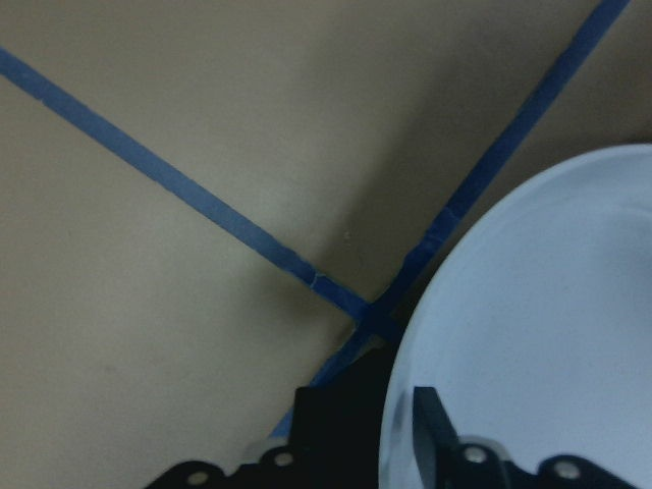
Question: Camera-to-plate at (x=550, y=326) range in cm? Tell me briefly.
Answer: About 19.9 centimeters.

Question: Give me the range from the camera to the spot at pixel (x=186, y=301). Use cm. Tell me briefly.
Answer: Looks like 21.7 centimeters.

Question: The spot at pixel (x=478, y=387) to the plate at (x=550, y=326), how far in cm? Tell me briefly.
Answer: approx 4.0 centimeters

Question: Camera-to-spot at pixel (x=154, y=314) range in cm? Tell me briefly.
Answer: Estimated at 21.8 centimeters.

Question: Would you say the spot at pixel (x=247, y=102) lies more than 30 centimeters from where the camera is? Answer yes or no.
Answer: no

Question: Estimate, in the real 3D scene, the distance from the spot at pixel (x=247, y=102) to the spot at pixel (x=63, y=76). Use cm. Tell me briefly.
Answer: About 7.6 centimeters.

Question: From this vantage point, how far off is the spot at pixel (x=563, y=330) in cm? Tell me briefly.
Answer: About 20.0 centimeters.

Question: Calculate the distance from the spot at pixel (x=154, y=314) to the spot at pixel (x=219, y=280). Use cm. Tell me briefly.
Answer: That's roughly 3.5 centimeters.

